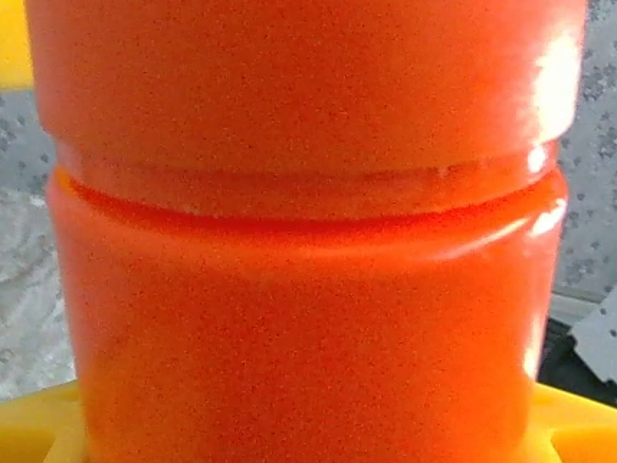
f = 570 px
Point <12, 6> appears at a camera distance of 80 mm.
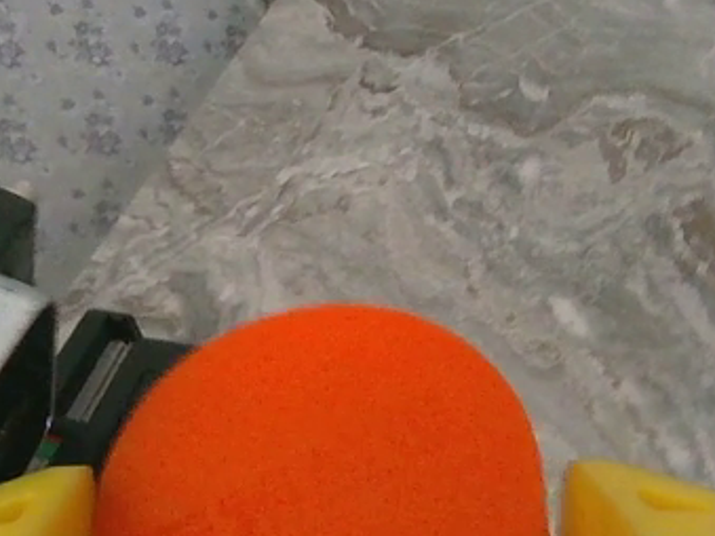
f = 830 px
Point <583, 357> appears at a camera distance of 451 mm.
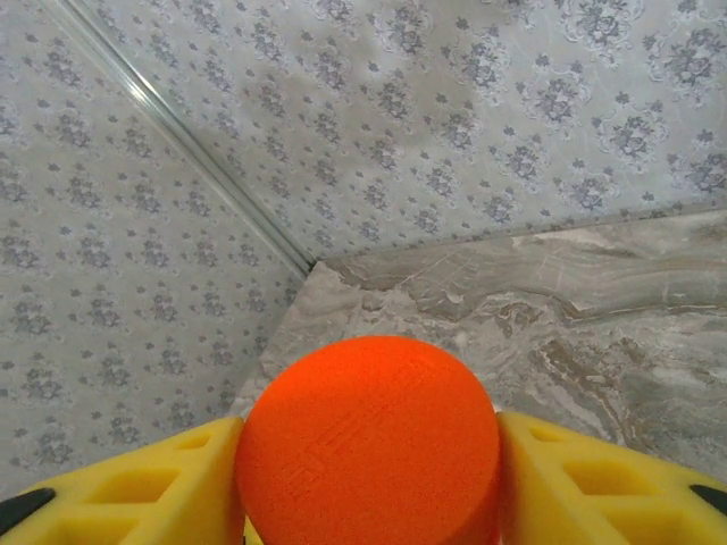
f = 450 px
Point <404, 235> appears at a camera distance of 728 mm.
